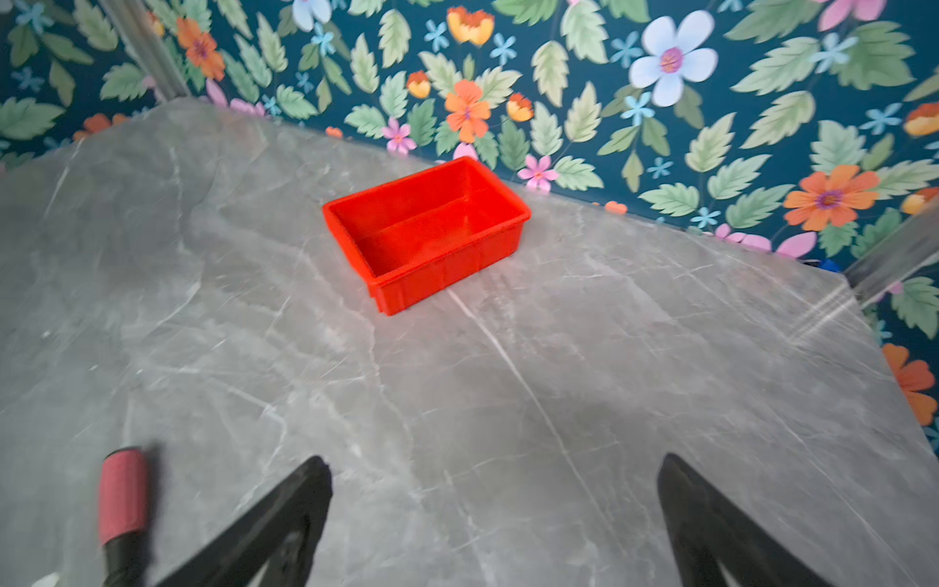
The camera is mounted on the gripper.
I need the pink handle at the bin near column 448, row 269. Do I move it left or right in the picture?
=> right
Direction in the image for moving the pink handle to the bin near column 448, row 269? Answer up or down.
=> up
